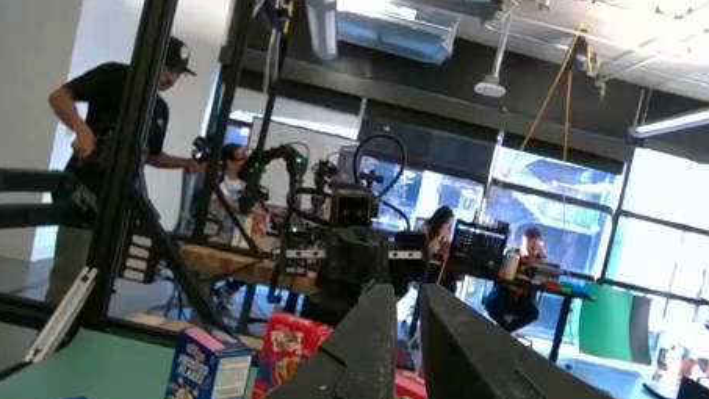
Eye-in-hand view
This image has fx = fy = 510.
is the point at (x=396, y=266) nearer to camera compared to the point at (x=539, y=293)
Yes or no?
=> Yes
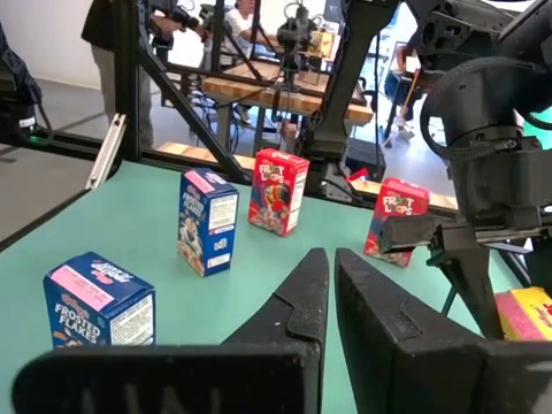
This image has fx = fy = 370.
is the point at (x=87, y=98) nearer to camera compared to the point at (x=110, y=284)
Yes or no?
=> No
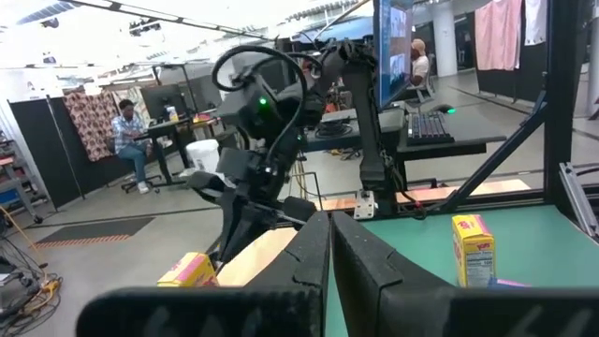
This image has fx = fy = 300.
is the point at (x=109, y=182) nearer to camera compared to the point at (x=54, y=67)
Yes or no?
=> No
